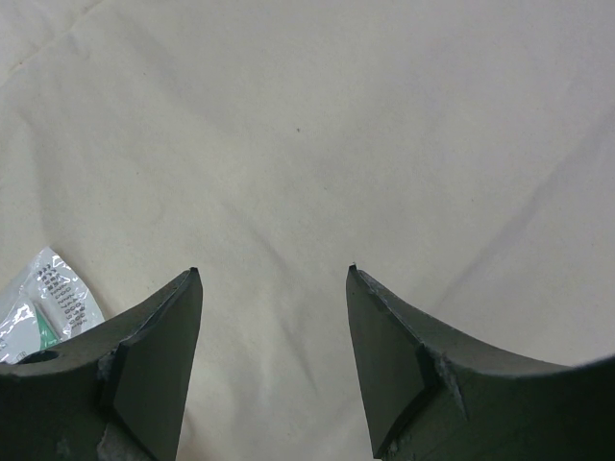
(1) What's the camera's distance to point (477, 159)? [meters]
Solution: ~0.278 m.
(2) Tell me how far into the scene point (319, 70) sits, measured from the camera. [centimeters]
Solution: ~27.7 cm.
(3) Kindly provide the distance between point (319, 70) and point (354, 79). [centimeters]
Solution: ~2.4 cm.
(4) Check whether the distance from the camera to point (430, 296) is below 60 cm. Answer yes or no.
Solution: Yes.
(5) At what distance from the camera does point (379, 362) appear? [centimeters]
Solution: ~10.3 cm.
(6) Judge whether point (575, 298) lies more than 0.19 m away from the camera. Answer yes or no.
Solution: Yes.
